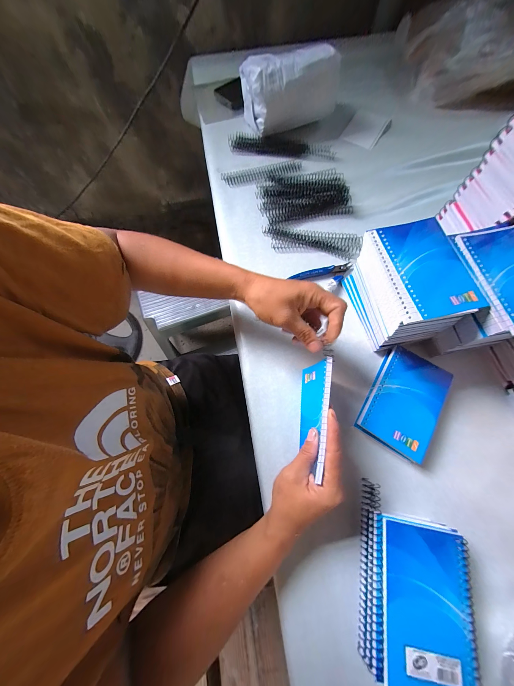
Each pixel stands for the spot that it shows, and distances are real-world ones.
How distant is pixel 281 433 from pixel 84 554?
0.706 ft

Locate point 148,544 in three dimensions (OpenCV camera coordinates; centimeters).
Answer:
(-11.2, 20.7, 22.4)

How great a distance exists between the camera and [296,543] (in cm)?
26.5

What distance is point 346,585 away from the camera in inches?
9.70

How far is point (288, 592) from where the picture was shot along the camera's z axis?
24.4 centimetres

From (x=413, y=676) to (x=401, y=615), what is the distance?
39 millimetres

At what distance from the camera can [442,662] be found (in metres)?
0.201

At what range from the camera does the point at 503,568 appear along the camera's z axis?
0.248 m

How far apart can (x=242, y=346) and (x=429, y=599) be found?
1.112 ft

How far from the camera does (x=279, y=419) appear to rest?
0.305m

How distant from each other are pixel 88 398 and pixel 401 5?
1.291 m

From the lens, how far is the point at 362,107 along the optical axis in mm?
511

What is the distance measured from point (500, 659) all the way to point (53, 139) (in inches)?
62.76

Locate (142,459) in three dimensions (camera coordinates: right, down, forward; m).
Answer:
(-0.127, 0.129, 0.241)

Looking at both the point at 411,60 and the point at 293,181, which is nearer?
the point at 293,181

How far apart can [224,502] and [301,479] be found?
19.9 cm

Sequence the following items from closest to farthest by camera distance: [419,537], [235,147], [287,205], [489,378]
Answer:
[419,537]
[489,378]
[287,205]
[235,147]

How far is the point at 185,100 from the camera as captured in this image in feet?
2.228

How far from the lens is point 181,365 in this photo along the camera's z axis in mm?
468

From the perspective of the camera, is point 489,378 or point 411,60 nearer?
point 489,378

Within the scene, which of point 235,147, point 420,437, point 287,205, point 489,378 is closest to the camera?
point 420,437

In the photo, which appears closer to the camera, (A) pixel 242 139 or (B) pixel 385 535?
(B) pixel 385 535

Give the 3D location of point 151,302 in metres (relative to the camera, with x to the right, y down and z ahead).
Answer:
(-0.402, -0.154, 0.831)
